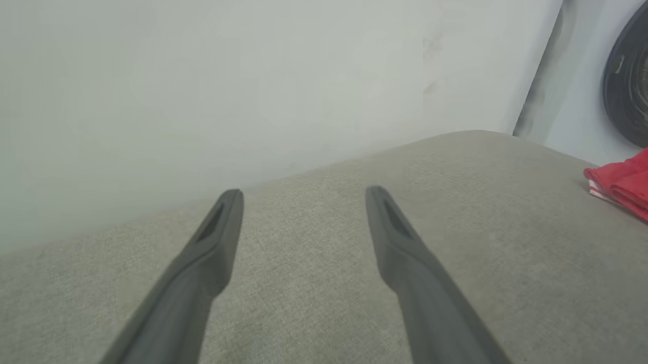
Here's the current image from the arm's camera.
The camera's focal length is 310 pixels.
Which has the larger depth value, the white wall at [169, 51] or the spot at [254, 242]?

the white wall at [169, 51]

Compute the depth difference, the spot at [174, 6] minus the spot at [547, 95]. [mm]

-629 mm

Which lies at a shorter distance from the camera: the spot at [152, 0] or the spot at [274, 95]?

the spot at [152, 0]

